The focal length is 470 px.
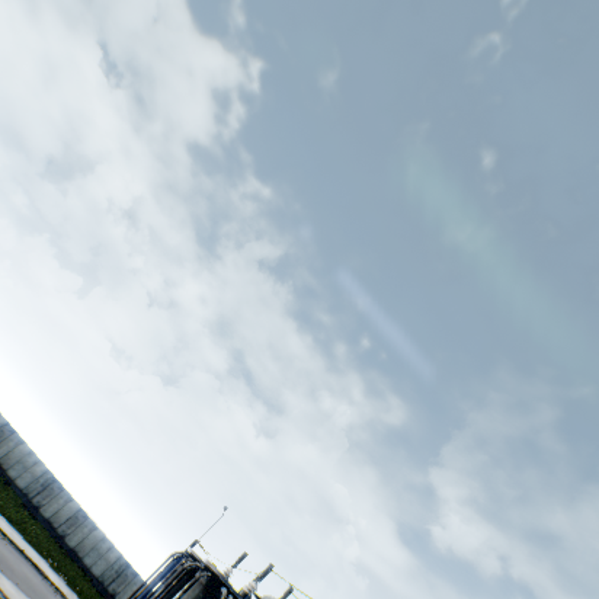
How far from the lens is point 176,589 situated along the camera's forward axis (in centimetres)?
1168

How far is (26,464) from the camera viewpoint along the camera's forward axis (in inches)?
1719

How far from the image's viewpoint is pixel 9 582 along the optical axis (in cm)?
2239

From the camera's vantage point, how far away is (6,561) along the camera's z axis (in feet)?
83.1

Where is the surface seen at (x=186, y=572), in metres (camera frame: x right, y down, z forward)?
(-2.76, 6.68, 10.79)

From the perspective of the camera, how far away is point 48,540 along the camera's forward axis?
1465 inches

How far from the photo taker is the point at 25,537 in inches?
1301

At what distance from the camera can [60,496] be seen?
43.6 metres

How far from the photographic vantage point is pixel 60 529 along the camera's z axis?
42.5 metres

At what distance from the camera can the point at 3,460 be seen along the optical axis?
43111mm

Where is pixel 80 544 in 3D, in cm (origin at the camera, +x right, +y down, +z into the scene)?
(-2102, 2364, 4266)

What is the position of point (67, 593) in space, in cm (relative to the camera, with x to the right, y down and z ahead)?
(-1624, 2068, 3081)
